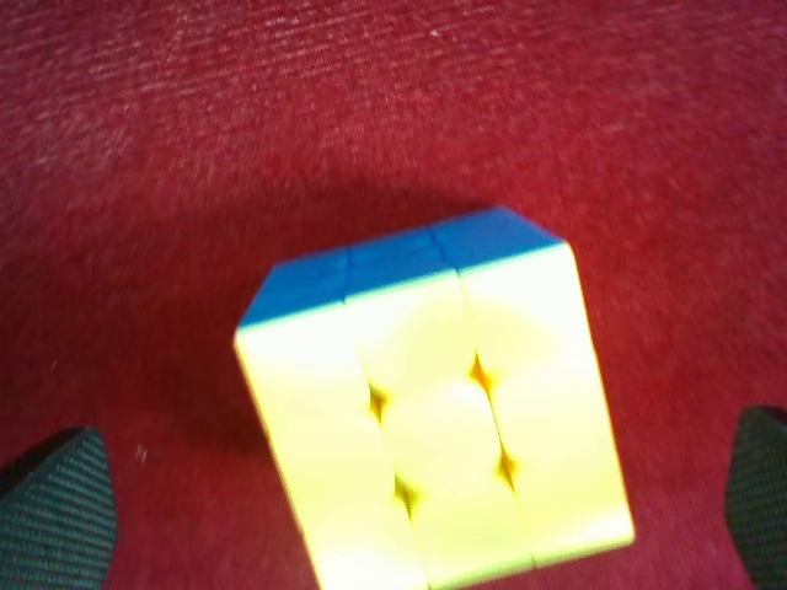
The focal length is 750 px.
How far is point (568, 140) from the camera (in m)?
0.171
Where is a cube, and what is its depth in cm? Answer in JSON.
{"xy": [419, 363], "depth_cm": 12.1}
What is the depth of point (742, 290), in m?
0.184
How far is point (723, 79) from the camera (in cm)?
17.1
